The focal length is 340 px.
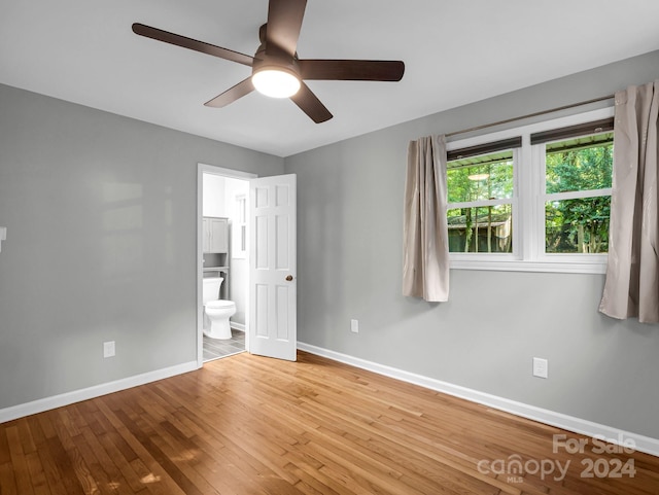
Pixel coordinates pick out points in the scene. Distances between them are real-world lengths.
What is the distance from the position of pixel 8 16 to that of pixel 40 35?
160 millimetres

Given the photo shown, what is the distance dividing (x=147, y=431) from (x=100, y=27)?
2568 millimetres

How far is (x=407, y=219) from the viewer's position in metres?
3.16

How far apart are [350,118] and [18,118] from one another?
8.79 feet

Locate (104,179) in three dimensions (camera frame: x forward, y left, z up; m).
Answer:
(3.02, 2.01, 0.61)

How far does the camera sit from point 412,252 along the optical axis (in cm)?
310

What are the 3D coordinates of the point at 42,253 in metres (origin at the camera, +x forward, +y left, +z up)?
(2.69, 2.28, -0.05)

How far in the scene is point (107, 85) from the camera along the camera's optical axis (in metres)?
2.56

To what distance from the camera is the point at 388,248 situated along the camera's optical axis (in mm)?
3426

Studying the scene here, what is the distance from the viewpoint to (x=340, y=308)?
386 centimetres

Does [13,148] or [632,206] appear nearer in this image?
[632,206]

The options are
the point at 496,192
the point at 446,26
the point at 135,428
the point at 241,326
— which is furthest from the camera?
the point at 241,326

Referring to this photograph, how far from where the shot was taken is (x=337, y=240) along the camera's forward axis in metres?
3.90

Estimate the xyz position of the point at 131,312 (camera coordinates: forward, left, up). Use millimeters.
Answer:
(3170, 1857, -608)

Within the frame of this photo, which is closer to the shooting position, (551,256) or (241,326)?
(551,256)

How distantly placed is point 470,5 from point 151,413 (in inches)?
135

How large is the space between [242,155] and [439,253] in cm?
261

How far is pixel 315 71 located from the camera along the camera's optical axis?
1.79 m

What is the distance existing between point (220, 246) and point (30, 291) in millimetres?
2650

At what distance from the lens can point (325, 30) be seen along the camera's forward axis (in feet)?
6.40

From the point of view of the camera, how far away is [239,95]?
6.87 feet

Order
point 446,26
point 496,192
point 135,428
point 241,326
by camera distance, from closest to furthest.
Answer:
1. point 446,26
2. point 135,428
3. point 496,192
4. point 241,326
